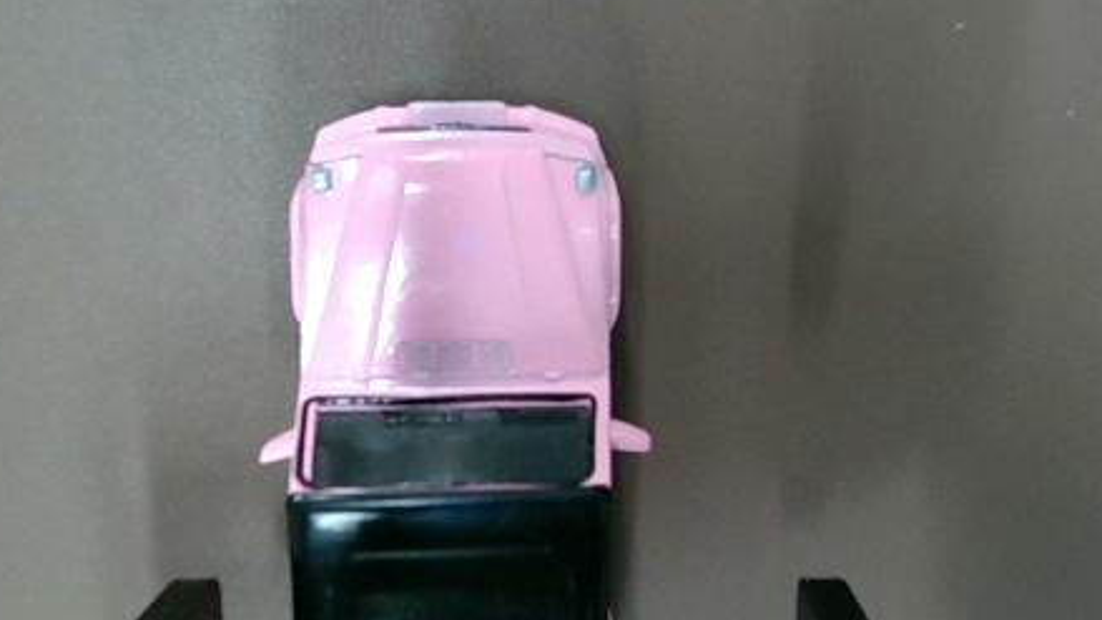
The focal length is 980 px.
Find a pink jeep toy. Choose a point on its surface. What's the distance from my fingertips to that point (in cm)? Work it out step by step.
Where the fingertips would meet: at (511, 599), depth ≈ 16.4 cm
Pink jeep toy: at (450, 440), depth ≈ 13.3 cm
Ahead = object depth - fingertip depth = 13.3 - 16.4 = -3.1 cm
Right of the fingertips ≈ -0.6 cm
Down from the fingertips ≈ -3.4 cm
Distance = √(ahead² + right² + down²) = √((-3.1)² + (-0.6)² + (-3.4)²) = 4.6 cm
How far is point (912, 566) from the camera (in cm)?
17.9
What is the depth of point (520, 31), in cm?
16.1
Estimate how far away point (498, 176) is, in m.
0.139
